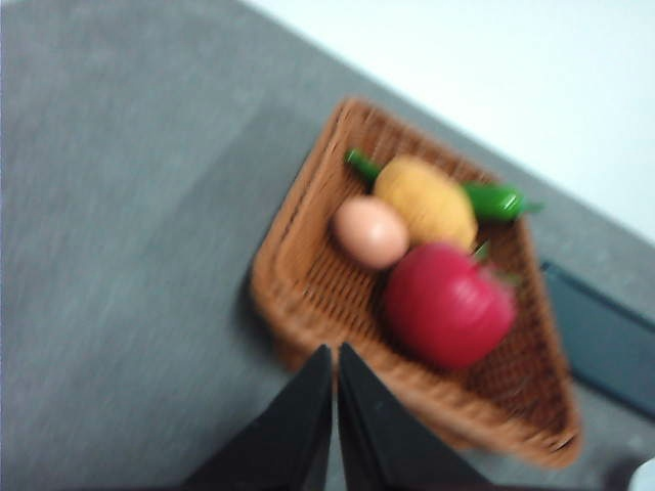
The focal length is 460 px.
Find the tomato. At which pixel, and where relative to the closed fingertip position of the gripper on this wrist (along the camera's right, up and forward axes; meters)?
[448, 304], offset (0.062, -0.003, 0.134)

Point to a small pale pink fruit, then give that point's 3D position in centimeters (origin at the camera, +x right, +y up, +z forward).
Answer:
(370, 232), at (2.5, 0.9, 31.9)

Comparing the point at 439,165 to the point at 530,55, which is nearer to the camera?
the point at 439,165

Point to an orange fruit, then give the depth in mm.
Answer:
(427, 202), 350 mm

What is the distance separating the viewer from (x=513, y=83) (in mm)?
677

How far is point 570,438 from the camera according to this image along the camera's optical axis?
23.7 centimetres

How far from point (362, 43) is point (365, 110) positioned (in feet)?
0.949

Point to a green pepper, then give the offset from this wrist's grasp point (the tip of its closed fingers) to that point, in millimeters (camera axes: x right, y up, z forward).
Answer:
(497, 199), offset (139, 69, 279)

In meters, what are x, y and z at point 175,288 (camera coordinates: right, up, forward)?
(-0.090, -0.024, 0.263)

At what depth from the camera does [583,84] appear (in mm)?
666

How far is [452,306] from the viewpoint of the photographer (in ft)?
0.844

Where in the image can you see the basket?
(307, 297)

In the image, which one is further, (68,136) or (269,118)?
(269,118)

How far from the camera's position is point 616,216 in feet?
2.610

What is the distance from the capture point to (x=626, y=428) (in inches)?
15.06

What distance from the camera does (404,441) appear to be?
0.253ft

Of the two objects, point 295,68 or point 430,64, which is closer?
point 295,68

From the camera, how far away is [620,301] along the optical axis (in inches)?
21.79

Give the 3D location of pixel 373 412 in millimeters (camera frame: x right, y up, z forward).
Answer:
(7, -31, 86)

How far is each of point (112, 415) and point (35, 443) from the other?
0.029 metres

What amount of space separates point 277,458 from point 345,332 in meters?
0.140

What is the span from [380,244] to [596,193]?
612 millimetres
